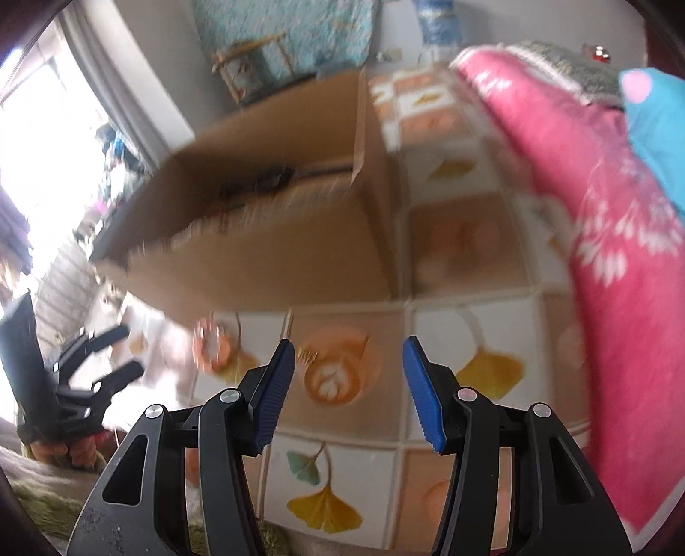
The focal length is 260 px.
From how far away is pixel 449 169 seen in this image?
24.6 cm

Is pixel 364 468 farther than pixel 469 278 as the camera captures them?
No

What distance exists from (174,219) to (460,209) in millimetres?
364

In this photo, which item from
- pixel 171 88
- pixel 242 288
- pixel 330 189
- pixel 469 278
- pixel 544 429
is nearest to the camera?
pixel 544 429

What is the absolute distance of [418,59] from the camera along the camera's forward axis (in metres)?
1.223

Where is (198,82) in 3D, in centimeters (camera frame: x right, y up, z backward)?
(-100.0, 131.2, -114.3)

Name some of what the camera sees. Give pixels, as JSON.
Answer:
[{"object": "pink floral blanket", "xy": [600, 213]}]

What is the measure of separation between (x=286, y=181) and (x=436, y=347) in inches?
10.81

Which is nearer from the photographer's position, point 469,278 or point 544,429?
point 544,429

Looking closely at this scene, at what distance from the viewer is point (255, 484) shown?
0.496 feet

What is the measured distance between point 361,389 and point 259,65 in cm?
201.3

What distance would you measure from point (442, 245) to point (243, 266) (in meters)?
0.160

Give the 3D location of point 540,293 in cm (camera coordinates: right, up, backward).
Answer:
(14.2, -0.9, -15.9)

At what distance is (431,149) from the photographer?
27.3cm

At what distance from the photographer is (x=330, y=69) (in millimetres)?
1307

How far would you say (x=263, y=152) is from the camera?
321 millimetres

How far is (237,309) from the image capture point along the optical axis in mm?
245

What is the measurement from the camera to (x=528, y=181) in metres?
0.232
